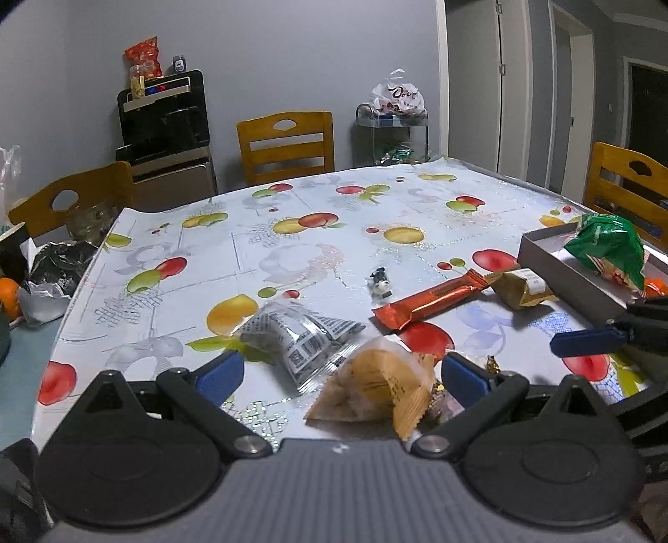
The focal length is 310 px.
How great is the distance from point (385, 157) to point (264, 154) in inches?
24.06

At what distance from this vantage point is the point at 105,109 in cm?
97.4

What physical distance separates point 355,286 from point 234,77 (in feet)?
4.451

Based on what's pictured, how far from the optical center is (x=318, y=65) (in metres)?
1.256

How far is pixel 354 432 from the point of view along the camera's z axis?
6.97 inches

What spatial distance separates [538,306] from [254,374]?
0.891ft

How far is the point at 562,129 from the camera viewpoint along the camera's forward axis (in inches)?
90.06

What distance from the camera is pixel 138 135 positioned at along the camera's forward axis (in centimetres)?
104.2

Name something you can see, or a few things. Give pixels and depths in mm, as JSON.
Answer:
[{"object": "tan pastry packet", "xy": [376, 386], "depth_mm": 152}, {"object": "grey printed packet", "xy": [305, 338], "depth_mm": 214}, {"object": "black appliance", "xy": [165, 113], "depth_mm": 1030}]

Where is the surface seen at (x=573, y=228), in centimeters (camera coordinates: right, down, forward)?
(33.9, -7.2, 34.7)

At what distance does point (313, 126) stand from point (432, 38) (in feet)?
3.189

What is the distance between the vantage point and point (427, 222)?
0.444 m

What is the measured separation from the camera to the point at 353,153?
5.115ft

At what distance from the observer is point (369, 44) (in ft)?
4.153

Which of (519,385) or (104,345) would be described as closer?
(519,385)

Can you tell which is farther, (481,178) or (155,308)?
(481,178)

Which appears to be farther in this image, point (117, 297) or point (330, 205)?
point (330, 205)

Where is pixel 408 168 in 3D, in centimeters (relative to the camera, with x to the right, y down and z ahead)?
(17.9, -28.1, 74.1)
